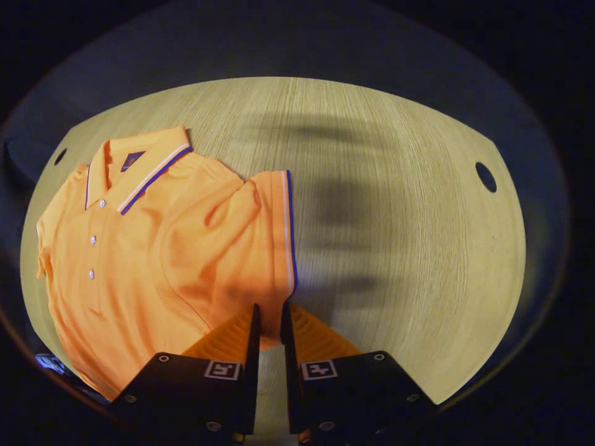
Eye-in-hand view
How much distance separates the camera from the spot at (x=377, y=164)? Report lengths in cm. Answer in a sentence. The distance between the lens and the spot at (x=377, y=164) is 18.5 cm.
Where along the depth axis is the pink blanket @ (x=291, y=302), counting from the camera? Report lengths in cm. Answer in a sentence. This image doesn't seem to have a pink blanket in it.
Does this frame include the orange polo shirt? Return a boolean. true
